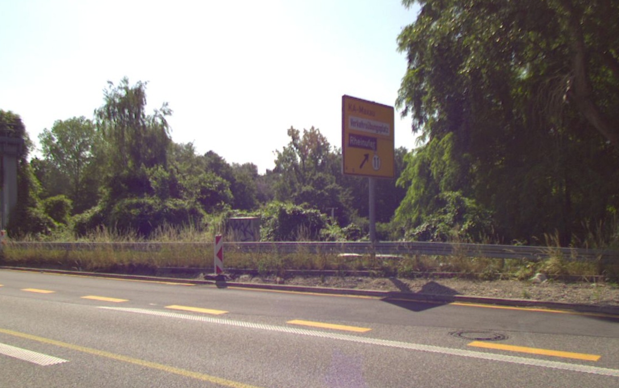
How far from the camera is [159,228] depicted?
25841 millimetres

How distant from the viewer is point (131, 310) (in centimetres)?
1034

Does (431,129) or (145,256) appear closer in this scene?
(145,256)

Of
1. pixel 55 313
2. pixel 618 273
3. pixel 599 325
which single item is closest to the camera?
pixel 599 325

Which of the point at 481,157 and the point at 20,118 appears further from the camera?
the point at 20,118

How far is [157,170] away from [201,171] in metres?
4.53

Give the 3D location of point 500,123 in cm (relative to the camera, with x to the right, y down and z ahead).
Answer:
(741, -265, 2309)

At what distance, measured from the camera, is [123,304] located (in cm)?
1142

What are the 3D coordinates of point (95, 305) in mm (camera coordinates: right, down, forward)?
(-4507, 2268, 11486)

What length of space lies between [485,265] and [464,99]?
9.24 meters

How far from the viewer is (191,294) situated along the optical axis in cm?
1277

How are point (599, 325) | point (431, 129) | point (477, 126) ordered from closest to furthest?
1. point (599, 325)
2. point (477, 126)
3. point (431, 129)

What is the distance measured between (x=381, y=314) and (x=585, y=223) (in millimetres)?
14229

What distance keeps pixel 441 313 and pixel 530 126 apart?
1413 centimetres

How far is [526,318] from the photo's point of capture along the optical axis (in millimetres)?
9092

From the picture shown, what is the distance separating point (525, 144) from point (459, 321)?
1438 cm

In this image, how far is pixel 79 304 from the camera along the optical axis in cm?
1151

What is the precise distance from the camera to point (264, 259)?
52.0 feet

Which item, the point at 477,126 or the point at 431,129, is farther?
the point at 431,129

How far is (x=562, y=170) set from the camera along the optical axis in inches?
747

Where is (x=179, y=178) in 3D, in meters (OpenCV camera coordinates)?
(-6.69, -0.79, 28.70)

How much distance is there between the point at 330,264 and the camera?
1506 cm

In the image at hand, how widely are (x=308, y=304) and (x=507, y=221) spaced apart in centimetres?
1066
